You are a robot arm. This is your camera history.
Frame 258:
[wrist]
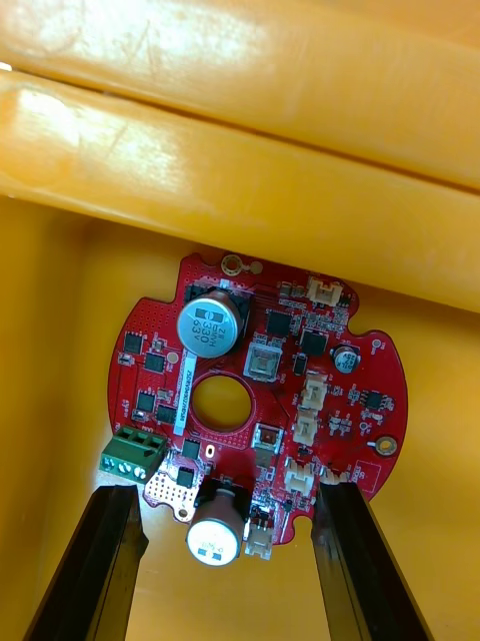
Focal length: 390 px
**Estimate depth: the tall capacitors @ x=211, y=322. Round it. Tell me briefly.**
Roughly 10 cm from the viewpoint.

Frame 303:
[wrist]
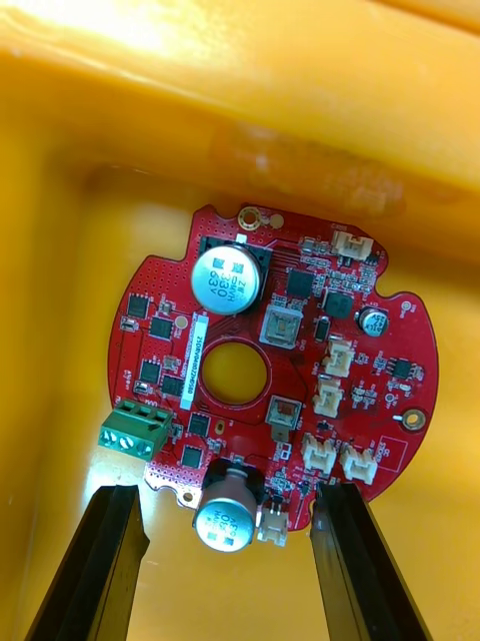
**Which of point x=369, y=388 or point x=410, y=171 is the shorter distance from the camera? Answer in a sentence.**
Point x=410, y=171 is nearer.

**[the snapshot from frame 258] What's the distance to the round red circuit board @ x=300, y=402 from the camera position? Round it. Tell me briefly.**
Around 12 cm.

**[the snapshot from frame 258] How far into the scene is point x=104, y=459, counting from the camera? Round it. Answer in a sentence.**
The depth is 12 cm.

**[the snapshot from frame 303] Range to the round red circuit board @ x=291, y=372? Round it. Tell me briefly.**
11 cm, roughly.

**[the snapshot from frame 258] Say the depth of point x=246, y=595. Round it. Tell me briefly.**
15 cm or so.

